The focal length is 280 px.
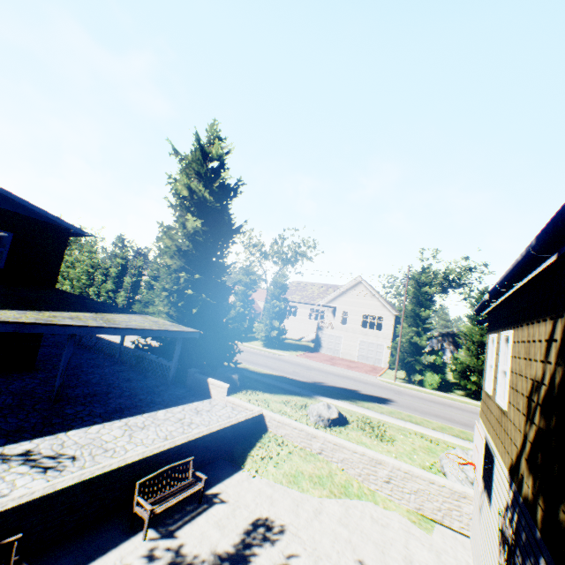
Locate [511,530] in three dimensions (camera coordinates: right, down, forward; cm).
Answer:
(357, 386, 440)

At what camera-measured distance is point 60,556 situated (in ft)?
18.8

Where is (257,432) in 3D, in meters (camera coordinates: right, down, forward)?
(-1.07, 6.34, 11.97)

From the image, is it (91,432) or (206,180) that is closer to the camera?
(91,432)

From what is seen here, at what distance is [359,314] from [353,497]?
97.8 feet

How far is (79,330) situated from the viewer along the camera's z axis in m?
10.4

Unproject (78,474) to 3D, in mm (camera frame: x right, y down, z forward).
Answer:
(-4519, 4245, 6246)

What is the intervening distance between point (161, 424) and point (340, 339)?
31.2 m

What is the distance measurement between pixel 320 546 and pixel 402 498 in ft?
12.4

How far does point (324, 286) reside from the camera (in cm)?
5131

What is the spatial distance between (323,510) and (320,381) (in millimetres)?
14001

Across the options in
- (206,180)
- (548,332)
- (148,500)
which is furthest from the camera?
(206,180)

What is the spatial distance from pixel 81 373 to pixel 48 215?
7.76m

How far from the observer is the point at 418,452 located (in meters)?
12.2

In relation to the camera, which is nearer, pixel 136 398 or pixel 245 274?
pixel 136 398

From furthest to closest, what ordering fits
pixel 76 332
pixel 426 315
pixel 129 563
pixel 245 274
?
pixel 245 274 → pixel 426 315 → pixel 76 332 → pixel 129 563

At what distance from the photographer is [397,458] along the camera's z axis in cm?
1146

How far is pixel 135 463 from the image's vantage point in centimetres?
731

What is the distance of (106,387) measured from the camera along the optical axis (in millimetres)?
12805

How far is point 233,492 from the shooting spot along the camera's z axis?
8688 mm

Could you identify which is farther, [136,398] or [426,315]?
[426,315]

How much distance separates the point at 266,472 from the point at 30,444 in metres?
7.01

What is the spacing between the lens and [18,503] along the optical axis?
5.27m
